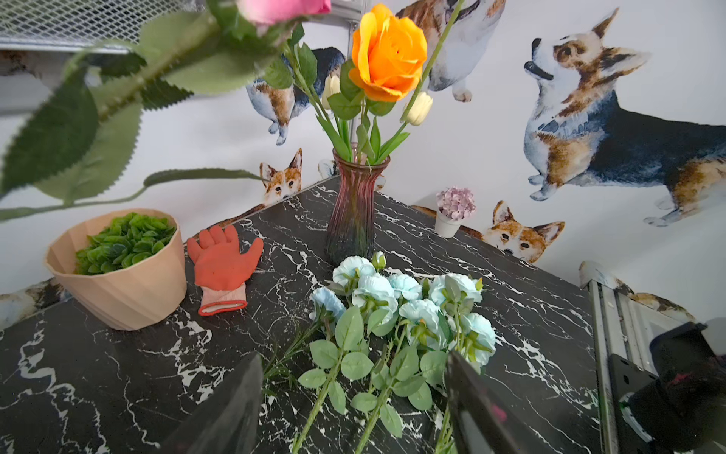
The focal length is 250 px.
Q1. To slide the red glove toward the pale blue frilly bloom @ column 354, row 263, which way should I push it, right or left, from the camera's view?
A1. Right.

Q2. Does a leftward nudge carry the red glove away from the centre or toward the centre of the image?
A2. Away from the centre.

Q3. In a Cartesian frame with y pointing up over the image, would subtracting the y of the orange rose @ column 389, row 41 from the y of the red glove give a positive or negative number?
A3. Negative.

